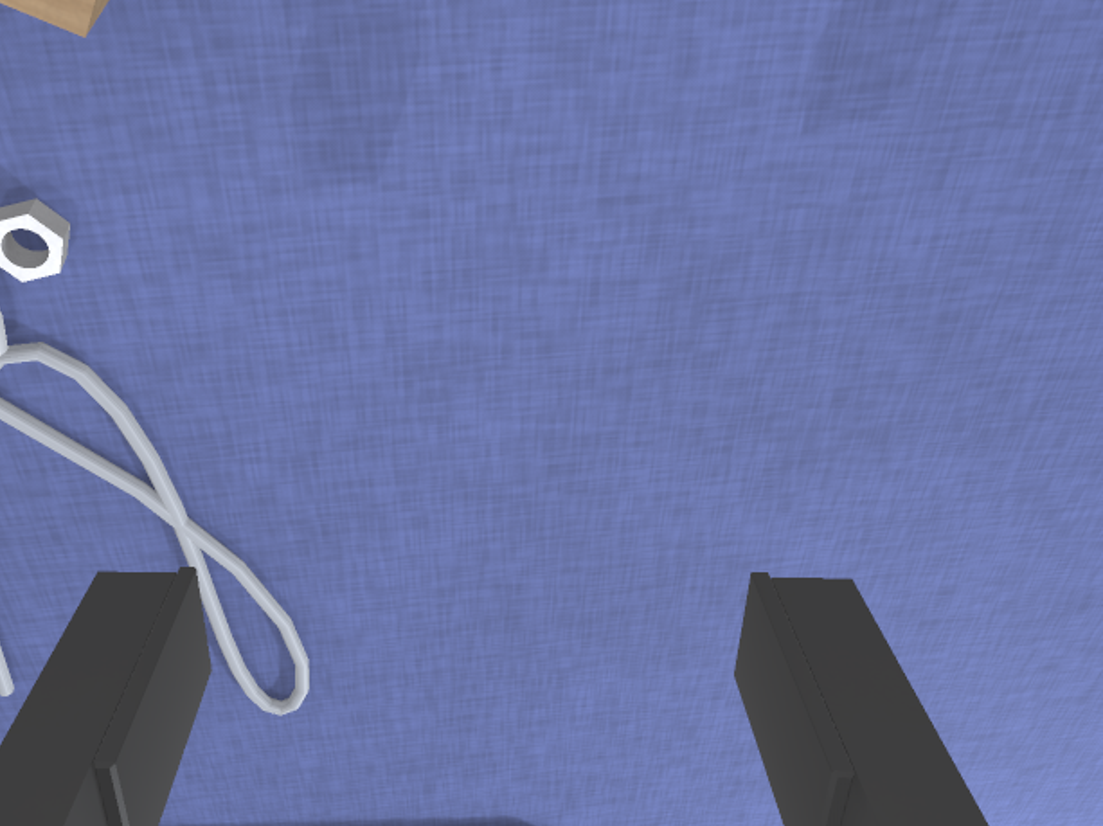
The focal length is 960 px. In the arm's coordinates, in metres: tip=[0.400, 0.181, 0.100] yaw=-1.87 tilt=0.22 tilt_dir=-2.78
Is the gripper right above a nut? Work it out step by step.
Nut: at (20, 256)
Going straight down, the gripper lands at: (421, 314)
Gap right in the image ~ -0.077 m
Gap up in the image ~ 0.022 m
Image right, in the arm's axes = (cos(yaw), sin(yaw)) = (cos(-1.87), sin(-1.87)) = (-0.295, -0.956)
Image up, in the arm's axes = (-sin(yaw), cos(yaw)) = (0.956, -0.295)
Move = gap right * image right + gap up * image up = -0.077 * (-0.295, -0.956) + 0.022 * (0.956, -0.295) = (0.044, 0.067) m
New position = tip + move = (0.400, 0.181) + (0.044, 0.067) = (0.444, 0.248) m
Distance to move = sqrt(0.044**2 + 0.067**2) = 0.080 m
Lined up (within 0.02 m)? 0.080 >= 0.02, so no
